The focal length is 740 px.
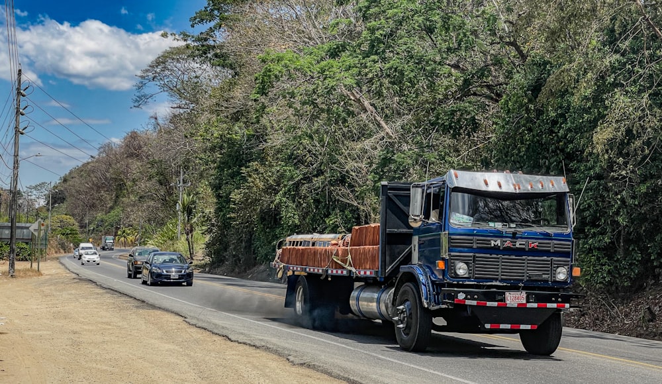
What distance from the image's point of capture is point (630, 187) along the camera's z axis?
60.4 ft

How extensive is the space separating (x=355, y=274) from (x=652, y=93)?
8710mm

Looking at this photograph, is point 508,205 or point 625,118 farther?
point 625,118

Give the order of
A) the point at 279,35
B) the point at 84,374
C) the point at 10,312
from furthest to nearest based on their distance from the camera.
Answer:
the point at 279,35 > the point at 10,312 > the point at 84,374

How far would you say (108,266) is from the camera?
186 feet

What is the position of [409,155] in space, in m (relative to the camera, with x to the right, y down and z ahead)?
(2.58, -1.19, 24.48)

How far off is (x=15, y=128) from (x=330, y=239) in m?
34.6

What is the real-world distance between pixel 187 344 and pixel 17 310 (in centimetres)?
984

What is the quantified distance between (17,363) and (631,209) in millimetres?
14485

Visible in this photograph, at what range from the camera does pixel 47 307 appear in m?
21.7

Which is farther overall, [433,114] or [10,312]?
[433,114]

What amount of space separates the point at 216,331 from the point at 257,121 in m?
19.9

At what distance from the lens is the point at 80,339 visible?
1388cm

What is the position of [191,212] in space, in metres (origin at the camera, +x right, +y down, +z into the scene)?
(-11.48, 1.66, 61.28)

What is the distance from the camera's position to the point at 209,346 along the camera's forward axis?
12.9 meters

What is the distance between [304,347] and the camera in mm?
12609

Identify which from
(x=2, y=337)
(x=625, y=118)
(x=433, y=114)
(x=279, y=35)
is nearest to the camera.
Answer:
(x=2, y=337)

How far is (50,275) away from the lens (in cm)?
4228

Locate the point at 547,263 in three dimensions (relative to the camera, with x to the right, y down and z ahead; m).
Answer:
(3.37, 1.12, 11.57)

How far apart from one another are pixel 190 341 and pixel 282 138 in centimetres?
2065

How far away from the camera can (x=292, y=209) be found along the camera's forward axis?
37.7 meters

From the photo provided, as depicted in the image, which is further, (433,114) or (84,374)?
(433,114)

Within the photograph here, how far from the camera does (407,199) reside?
13.6 metres
